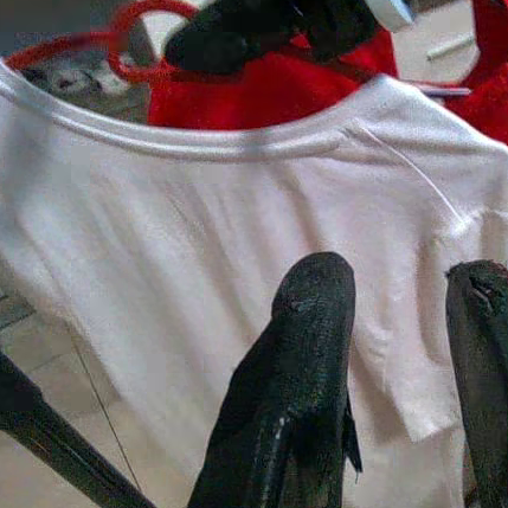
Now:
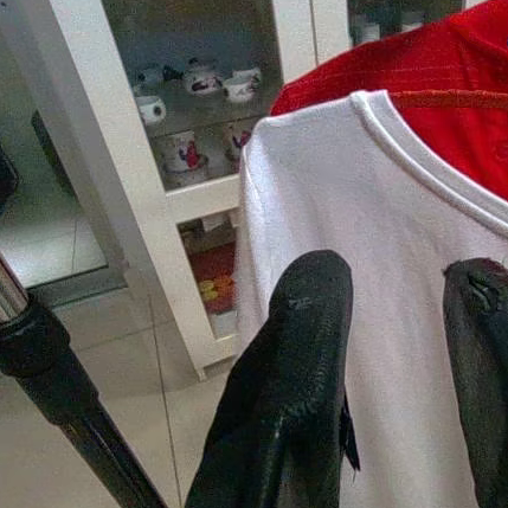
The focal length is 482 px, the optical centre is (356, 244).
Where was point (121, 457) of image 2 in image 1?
[81, 456]
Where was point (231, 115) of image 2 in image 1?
[109, 109]
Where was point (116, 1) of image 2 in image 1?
out of view
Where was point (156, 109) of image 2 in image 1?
hidden
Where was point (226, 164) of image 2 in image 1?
hidden
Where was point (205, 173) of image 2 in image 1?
hidden
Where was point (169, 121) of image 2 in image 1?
hidden
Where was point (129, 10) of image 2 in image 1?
out of view
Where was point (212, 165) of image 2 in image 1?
hidden
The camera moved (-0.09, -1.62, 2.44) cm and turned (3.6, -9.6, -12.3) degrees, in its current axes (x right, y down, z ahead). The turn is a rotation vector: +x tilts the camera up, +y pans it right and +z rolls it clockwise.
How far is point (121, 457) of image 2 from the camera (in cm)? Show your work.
Same point in image 1: (81, 456)
Lens distortion: small
With the camera's turn undone = (81, 456) rotated by (-3.6, 9.6, 12.3) degrees = (135, 421)
Disparity in y = 421 − 457 = -36 px
Pixels from centre = 421 − 244 = 177 px
Depth = (focal length × move down − pixels from centre × move ahead) ÷ disparity = (482 × (-1.62) − 177 × 2.44) ÷ (-36) = (-780.84 − 431.88) ÷ (-36) = -1212.72 ÷ (-36) = 33.7 cm
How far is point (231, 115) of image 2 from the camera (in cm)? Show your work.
Same point in image 1: (109, 109)
Lens distortion: small
With the camera's turn undone = (109, 109) rotated by (-3.6, 9.6, 12.3) degrees = (234, 111)
Disparity in y = 111 − 115 = -4 px, too small to triangulate
Depth by eye ≈ 84.4 cm
